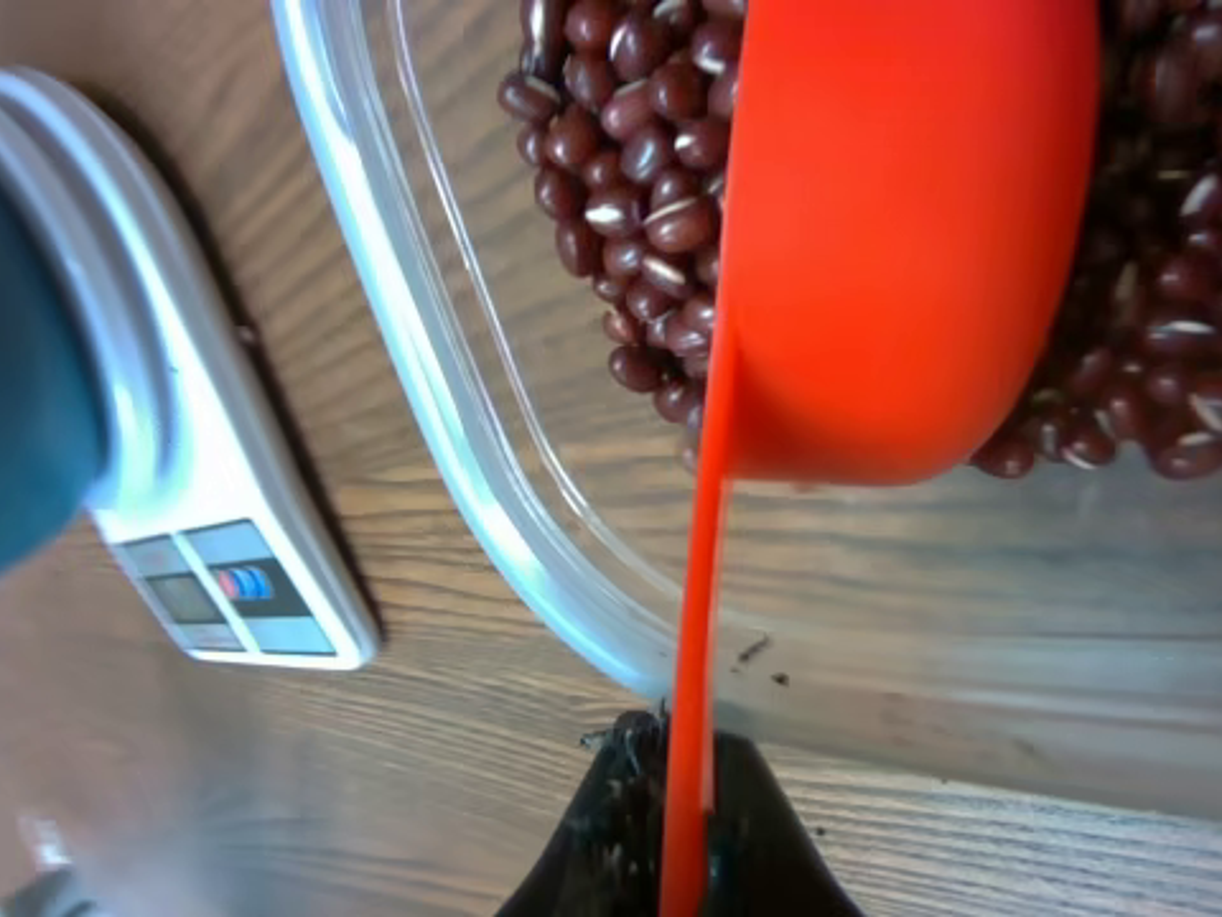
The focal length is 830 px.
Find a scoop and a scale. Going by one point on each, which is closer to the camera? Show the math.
Scoop: pixel (915, 100), depth ≈ 8.1 cm
Scale: pixel (202, 508), depth ≈ 28.1 cm
Compare the depths: 8.1 < 28.1
Closer: scoop
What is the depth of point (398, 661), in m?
0.29
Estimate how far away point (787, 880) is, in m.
0.06
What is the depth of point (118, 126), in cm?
26.9
